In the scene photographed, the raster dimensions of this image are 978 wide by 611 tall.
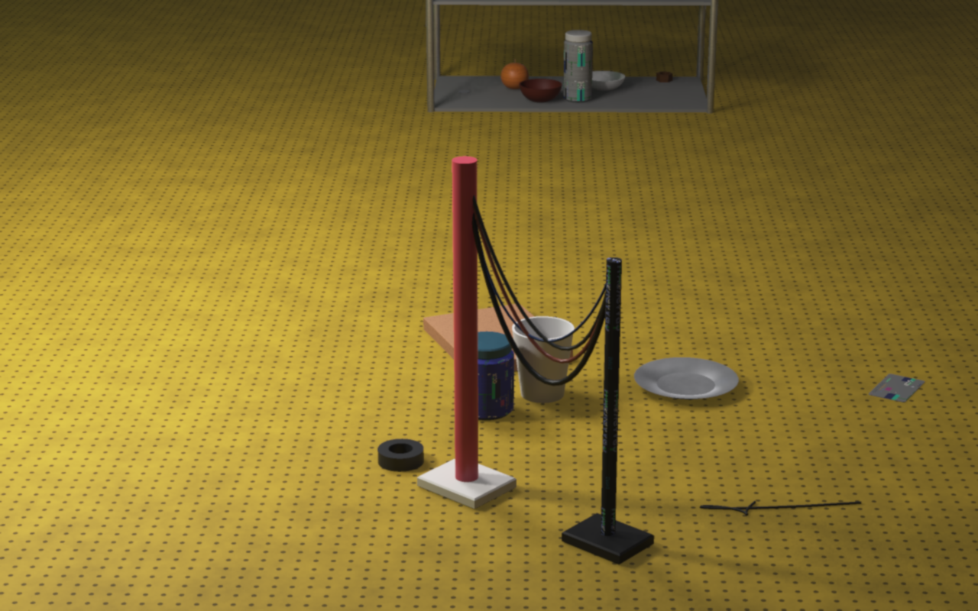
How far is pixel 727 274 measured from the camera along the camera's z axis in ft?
10.335

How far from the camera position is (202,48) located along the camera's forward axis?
4.621 meters

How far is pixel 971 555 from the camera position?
2.259 meters

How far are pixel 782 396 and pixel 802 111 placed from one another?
1512 mm

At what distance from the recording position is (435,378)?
275.3cm

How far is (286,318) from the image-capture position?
297.3 cm

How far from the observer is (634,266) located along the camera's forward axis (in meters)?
3.185

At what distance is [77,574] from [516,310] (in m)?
0.942

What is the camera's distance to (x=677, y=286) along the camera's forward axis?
3101 millimetres

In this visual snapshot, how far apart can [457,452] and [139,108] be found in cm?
195.1

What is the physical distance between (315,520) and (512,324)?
645 millimetres

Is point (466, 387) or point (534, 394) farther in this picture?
point (534, 394)

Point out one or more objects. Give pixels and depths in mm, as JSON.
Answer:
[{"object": "plate", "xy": [686, 378], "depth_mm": 2740}]

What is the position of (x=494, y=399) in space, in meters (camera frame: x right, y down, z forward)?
(0.008, 0.127, 2.601)

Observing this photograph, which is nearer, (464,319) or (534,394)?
(464,319)

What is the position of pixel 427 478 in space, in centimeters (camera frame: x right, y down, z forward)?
(-7.8, 21.9, 241.9)

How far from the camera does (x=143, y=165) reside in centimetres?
372.7

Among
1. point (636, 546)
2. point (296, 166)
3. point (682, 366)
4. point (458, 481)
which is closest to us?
point (636, 546)
